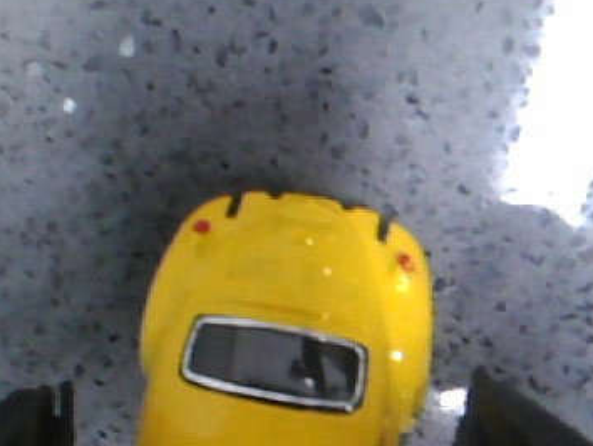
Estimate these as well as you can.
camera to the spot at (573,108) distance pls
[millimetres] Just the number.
136
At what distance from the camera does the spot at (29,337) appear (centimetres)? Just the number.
15.7
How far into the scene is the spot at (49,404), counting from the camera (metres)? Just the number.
0.104
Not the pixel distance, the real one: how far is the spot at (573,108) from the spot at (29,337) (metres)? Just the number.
0.106
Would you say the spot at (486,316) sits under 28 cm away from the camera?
Yep
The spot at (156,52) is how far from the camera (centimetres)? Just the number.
14.3
